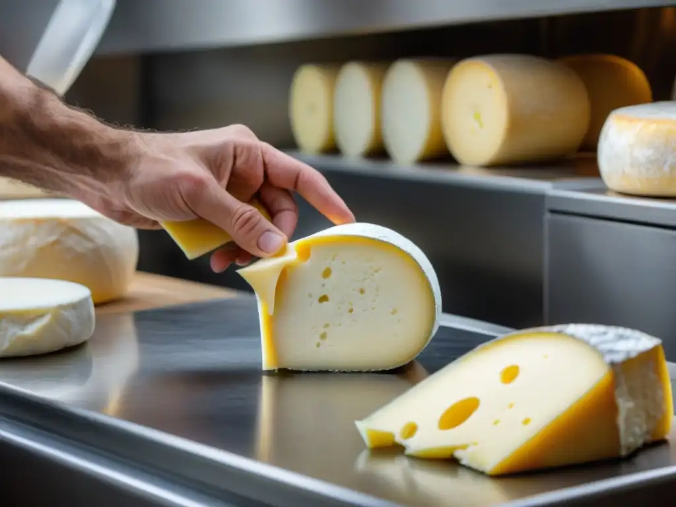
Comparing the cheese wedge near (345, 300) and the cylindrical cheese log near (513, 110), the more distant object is the cylindrical cheese log.
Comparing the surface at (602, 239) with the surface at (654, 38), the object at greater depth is the surface at (654, 38).
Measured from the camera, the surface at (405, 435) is 1.07m away.
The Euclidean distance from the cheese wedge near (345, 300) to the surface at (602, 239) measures 0.22m.
